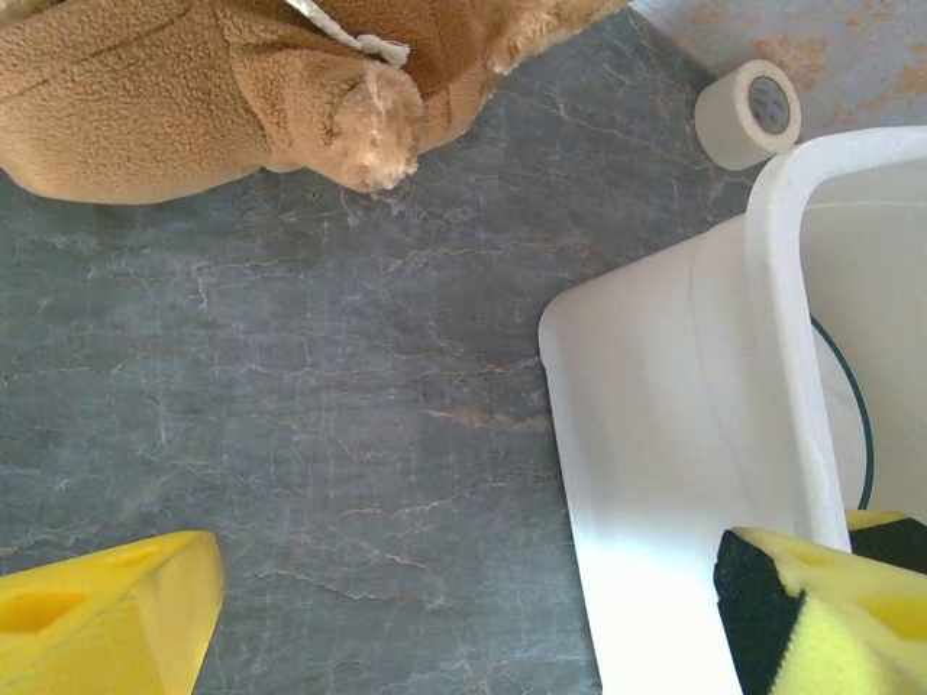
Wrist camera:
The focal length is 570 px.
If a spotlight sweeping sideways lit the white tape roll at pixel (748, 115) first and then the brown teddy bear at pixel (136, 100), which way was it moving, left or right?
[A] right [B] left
B
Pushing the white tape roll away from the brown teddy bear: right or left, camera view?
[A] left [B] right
B
